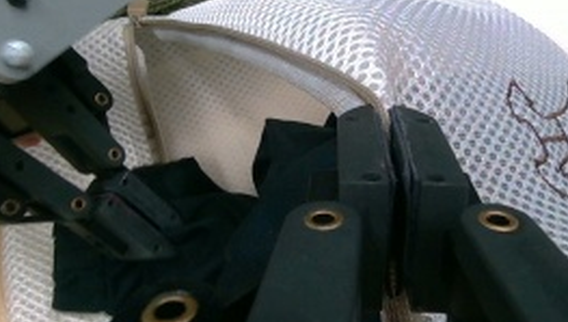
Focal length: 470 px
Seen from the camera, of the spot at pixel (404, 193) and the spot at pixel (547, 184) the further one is the spot at pixel (547, 184).
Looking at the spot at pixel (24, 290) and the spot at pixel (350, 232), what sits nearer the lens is the spot at pixel (350, 232).
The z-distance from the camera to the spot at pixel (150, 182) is 210 mm.
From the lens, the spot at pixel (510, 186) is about 160 mm away.
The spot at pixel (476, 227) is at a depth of 69 mm.
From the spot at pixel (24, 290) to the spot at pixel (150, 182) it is 69 mm.
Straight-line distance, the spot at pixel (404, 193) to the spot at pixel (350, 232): 21 mm.
